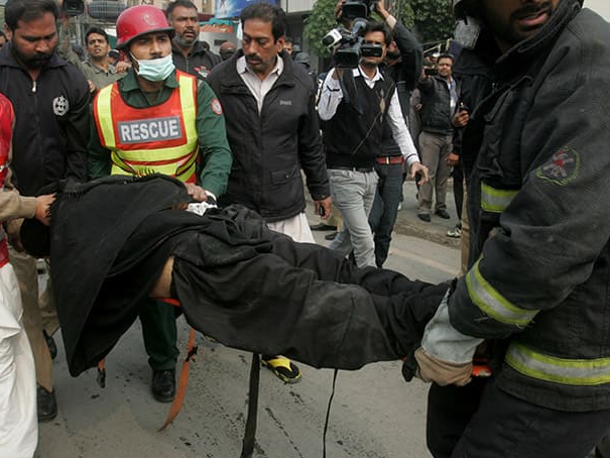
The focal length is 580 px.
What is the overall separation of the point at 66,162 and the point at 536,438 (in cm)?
280

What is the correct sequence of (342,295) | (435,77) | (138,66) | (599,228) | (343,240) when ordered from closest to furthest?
(599,228)
(342,295)
(138,66)
(343,240)
(435,77)

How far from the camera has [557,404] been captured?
147 cm

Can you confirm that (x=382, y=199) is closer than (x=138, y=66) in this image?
No

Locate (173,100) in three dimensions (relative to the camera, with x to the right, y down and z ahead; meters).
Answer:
(-0.71, -0.69, 3.08)

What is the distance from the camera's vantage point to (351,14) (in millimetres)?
4264

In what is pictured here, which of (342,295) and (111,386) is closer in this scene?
(342,295)

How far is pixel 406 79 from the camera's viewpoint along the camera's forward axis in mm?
4835

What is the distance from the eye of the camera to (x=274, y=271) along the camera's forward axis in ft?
5.57

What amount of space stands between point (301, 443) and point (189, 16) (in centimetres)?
429

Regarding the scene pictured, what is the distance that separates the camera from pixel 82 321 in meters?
1.85

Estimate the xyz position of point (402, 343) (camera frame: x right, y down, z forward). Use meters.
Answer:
(0.26, 0.31, 1.59)

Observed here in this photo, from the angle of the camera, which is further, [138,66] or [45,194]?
[138,66]

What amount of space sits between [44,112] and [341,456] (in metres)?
2.38

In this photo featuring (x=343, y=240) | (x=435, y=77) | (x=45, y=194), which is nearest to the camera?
(x=45, y=194)

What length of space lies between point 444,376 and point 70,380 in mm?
2534

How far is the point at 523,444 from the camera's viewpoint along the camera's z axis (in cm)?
151

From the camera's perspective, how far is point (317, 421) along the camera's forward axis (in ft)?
9.97

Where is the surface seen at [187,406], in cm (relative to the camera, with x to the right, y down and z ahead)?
(-64, 96, 312)

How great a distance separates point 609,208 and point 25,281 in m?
2.63

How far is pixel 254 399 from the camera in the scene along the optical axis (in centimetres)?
197

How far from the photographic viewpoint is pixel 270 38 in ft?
11.1

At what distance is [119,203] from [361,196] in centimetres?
261
